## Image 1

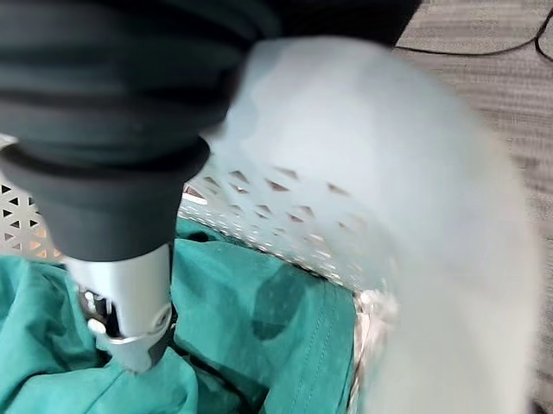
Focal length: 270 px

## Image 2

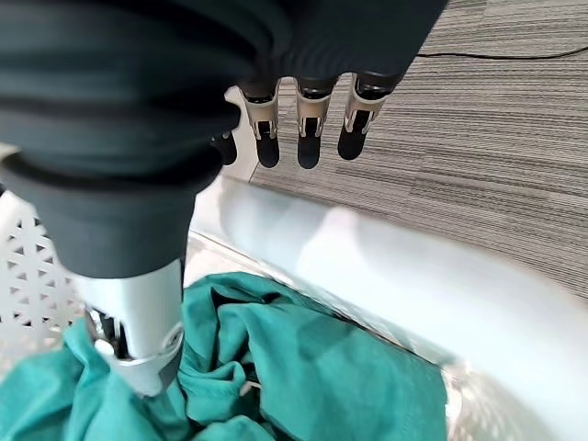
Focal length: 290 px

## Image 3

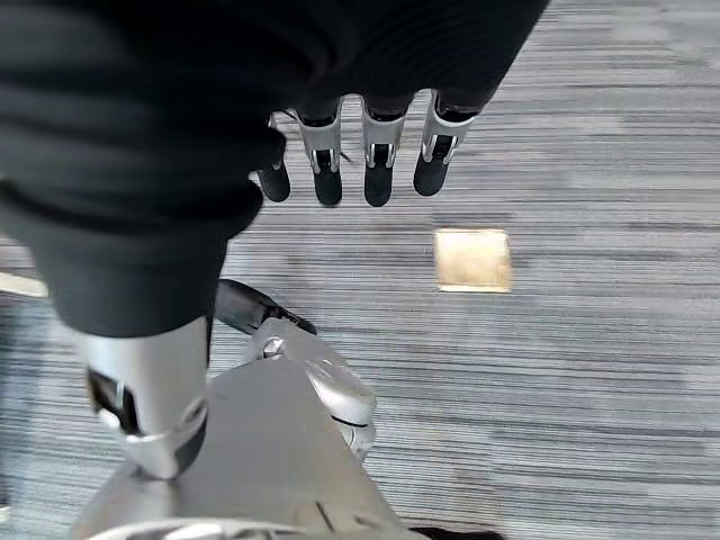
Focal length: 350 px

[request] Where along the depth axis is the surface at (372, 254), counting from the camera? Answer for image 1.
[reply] From where the picture was taken, the surface at (372, 254) is about 9.3 centimeters away.
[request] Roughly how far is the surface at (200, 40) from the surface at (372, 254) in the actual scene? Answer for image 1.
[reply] From the surface at (200, 40) to the surface at (372, 254) it is 7.9 centimeters.
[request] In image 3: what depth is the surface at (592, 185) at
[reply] The surface at (592, 185) lies at roughly 59.2 centimeters from the camera.
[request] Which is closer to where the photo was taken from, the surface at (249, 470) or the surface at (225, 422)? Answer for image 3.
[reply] Looking at the surface at (249, 470) and the surface at (225, 422), the camera sits closer to the surface at (249, 470).
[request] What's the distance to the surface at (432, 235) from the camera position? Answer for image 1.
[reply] The surface at (432, 235) appears at a camera distance of 6.5 centimeters.
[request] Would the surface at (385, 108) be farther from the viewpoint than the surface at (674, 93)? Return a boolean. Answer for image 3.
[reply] false
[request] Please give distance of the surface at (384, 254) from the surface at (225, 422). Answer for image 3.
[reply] The straight-line distance between the surface at (384, 254) and the surface at (225, 422) is 49.0 centimeters.
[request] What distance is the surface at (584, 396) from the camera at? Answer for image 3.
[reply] The surface at (584, 396) is at a depth of 54.5 centimeters.
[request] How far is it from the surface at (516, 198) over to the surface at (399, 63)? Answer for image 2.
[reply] As the crow flies, the surface at (516, 198) to the surface at (399, 63) is 54.8 centimeters.
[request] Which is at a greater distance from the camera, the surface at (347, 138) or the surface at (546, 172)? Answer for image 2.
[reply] Of the surface at (347, 138) and the surface at (546, 172), the more remote from the camera is the surface at (546, 172).
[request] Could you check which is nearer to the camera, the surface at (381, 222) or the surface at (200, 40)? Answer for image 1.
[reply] Looking at the surface at (381, 222) and the surface at (200, 40), what sits nearer the lens is the surface at (200, 40).
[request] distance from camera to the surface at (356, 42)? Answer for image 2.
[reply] Along the camera's viewing axis, the surface at (356, 42) is 7.0 centimeters out.
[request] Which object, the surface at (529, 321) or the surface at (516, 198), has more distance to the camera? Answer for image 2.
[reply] Comparing the surface at (516, 198) and the surface at (529, 321), the more distant object is the surface at (516, 198).
